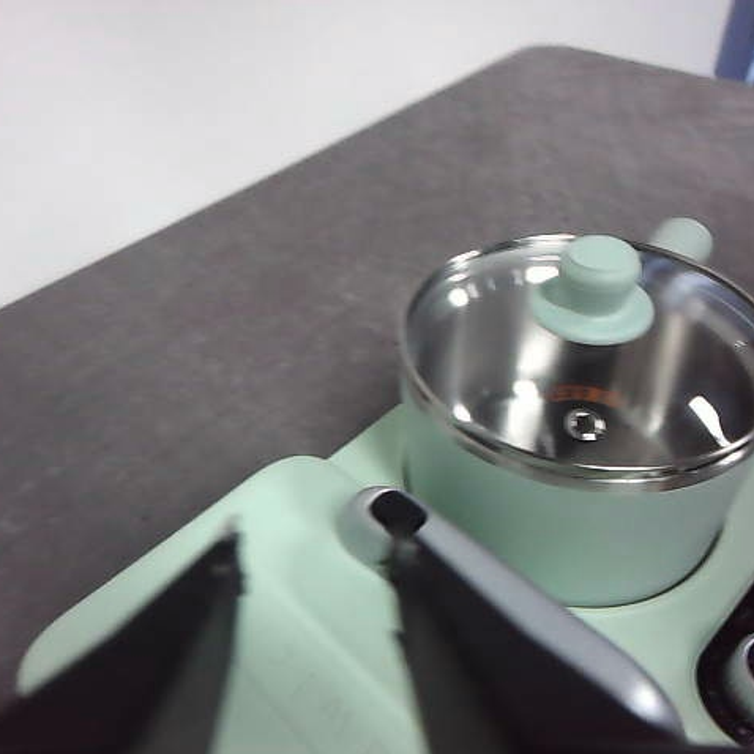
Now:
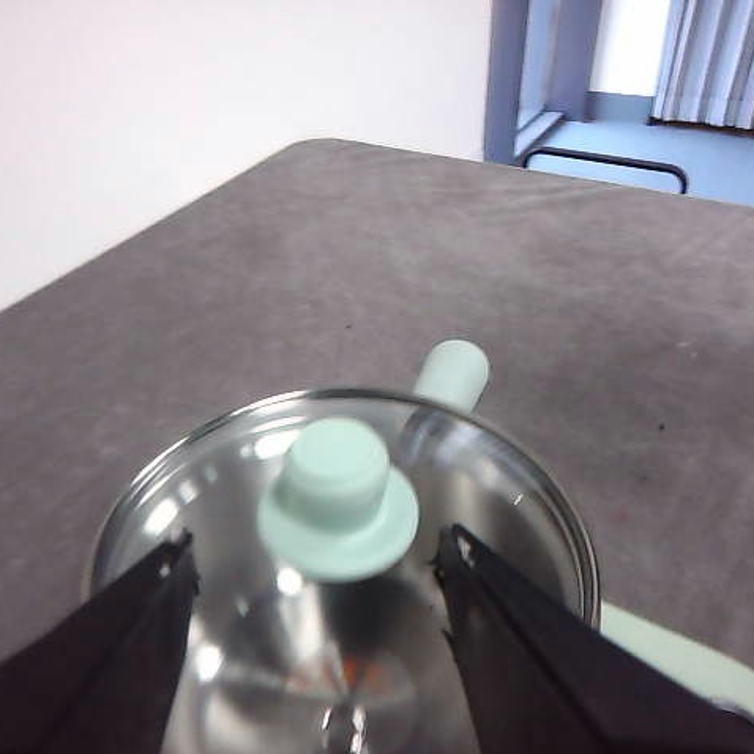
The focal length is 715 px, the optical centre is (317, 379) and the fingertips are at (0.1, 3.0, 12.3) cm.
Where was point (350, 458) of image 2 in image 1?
[614, 259]
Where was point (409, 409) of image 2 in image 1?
[643, 257]
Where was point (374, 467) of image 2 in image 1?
[631, 269]
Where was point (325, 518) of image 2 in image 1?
[583, 303]
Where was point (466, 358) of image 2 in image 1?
[691, 234]
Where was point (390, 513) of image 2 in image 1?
[631, 309]
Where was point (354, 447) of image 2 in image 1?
[614, 255]
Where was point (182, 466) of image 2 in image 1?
[472, 272]
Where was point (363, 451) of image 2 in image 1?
[624, 257]
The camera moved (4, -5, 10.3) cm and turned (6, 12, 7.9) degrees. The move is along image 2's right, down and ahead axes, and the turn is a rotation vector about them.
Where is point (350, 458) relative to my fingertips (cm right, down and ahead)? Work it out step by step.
Match in image 1: (614, 259)
Lens distortion: small
With the camera's turn undone = (614, 259) rotated by (-6, -12, -7.9) degrees = (435, 313)
Parallax in y = 313 - 458 = -145 px
Pixels from centre = 313 - 379 = -66 px
Depth = (focal length * move down - pixels from centre * move ahead) / parallax = (715 * (-5) - (-66) * 10.3) / (-145) = (-3575 - (-679.8)) / (-145) = -2895.2 / (-145) = 20.0 cm
Right of the camera = (x - centre x) * depth / focal length = (350 - 317) * 20.0 / 715 = 0.9 cm
Down from the camera = (y - centre y) * depth / focal length = (458 - 379) * 20.0 / 715 = 2.2 cm
From the fingertips = (right, down, depth) - fingertips = (0.9, 2.2, 20.0) - (0.1, 3.0, 12.3) = (0.8, -0.8, 7.7) cm
Between the fingers? no
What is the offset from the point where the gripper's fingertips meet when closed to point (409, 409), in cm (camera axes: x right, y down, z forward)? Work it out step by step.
Match in image 1: (643, 257)
Lens distortion: small
With the camera's turn undone = (643, 257) rotated by (-6, -12, -7.9) degrees = (460, 308)
Parallax in y = 308 - 409 = -101 px
Pixels from centre = 308 - 379 = -71 px
Depth = (focal length * move down - pixels from centre * move ahead) / parallax = (715 * (-5) - (-71) * 10.3) / (-101) = (-3575 - (-731.3)) / (-101) = -2843.7 / (-101) = 28.2 cm
Right of the camera = (x - centre x) * depth / focal length = (409 - 317) * 28.2 / 715 = 3.6 cm
Down from the camera = (y - centre y) * depth / focal length = (409 - 379) * 28.2 / 715 = 1.2 cm
From the fingertips = (right, down, depth) - fingertips = (3.6, 1.2, 28.2) - (0.1, 3.0, 12.3) = (3.5, -1.8, 15.9) cm
Between the fingers? no
